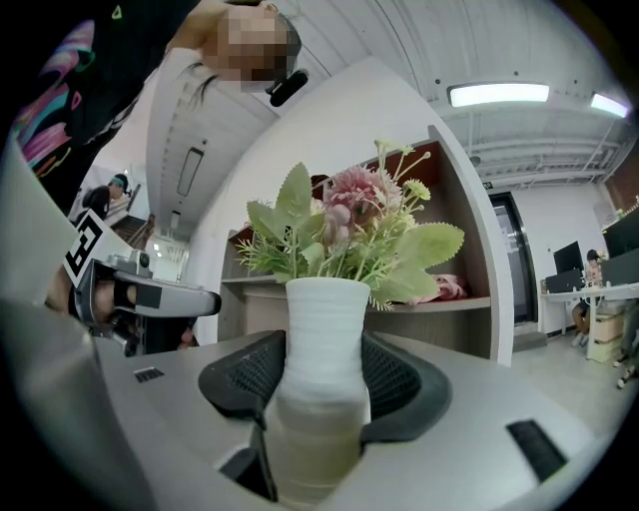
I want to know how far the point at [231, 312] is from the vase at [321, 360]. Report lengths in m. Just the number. 0.744
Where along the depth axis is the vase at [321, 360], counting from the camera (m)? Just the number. 0.080
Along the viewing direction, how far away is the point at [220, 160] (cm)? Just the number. 172.3
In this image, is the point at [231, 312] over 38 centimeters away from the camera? Yes
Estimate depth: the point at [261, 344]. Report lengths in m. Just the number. 0.076
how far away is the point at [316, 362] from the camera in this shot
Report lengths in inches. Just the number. 3.1
